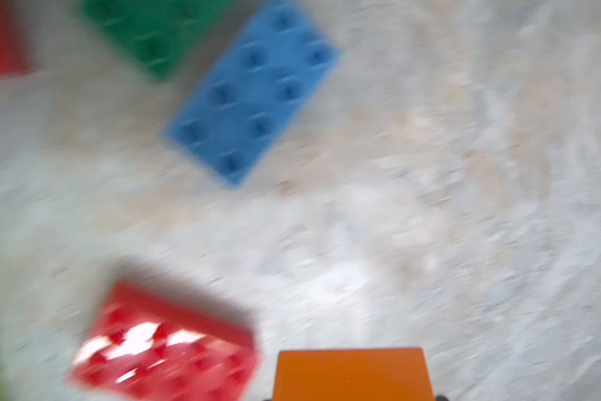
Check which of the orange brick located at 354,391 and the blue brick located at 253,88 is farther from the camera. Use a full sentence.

Comparing the blue brick located at 253,88 and the orange brick located at 354,391, the more distant object is the blue brick.

